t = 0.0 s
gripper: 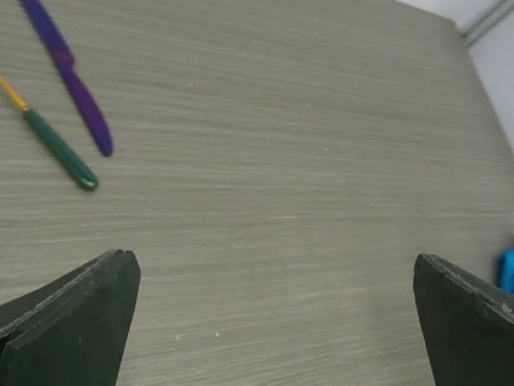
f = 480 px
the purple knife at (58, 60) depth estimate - 450 mm
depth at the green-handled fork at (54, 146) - 402 mm
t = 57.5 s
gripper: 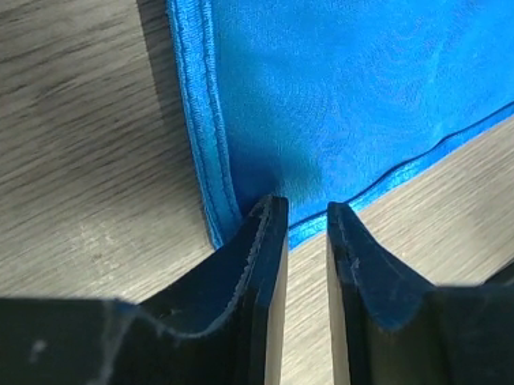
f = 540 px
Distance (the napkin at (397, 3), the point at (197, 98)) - 60 mm
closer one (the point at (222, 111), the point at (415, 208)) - The point at (222, 111)
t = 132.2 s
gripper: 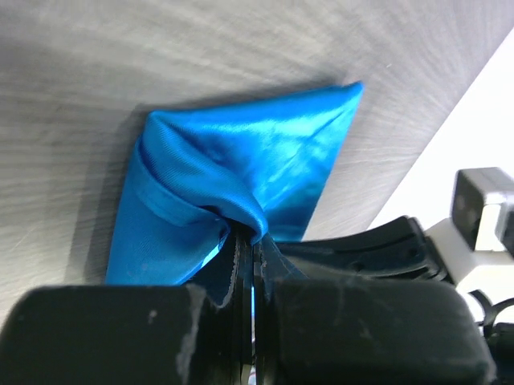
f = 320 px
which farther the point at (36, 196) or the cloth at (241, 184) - The cloth at (241, 184)
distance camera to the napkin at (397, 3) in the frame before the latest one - 132 mm
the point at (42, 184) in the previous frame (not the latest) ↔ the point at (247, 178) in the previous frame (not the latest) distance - 49 mm
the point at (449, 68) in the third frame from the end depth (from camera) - 814 mm
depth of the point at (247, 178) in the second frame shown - 139 mm
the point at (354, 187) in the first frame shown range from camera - 565 mm
